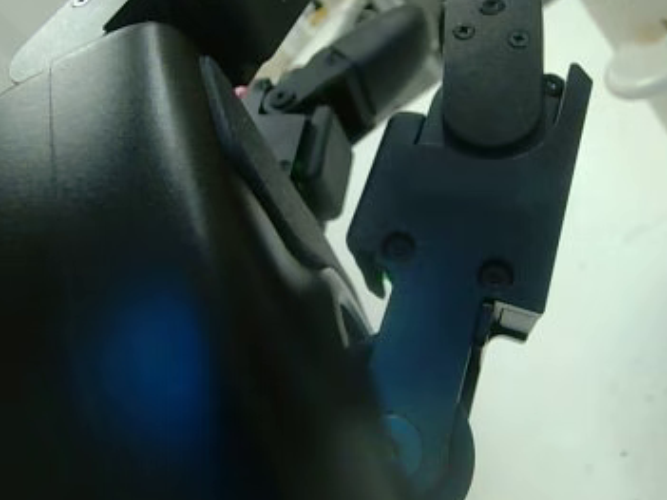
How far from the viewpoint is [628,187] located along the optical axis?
0.331m

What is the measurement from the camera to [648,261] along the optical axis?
0.289 metres

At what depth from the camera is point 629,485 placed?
235mm

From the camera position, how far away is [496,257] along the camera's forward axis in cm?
7.9

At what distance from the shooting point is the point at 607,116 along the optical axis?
0.385m

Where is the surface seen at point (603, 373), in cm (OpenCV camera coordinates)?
(13.0, 5.9, 27.2)

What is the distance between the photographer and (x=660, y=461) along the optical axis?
0.232 metres

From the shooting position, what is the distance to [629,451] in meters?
0.244

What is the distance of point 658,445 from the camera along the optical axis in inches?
9.31

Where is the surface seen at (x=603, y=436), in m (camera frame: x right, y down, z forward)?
(0.120, 0.082, 0.256)

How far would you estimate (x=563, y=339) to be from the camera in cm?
30.1
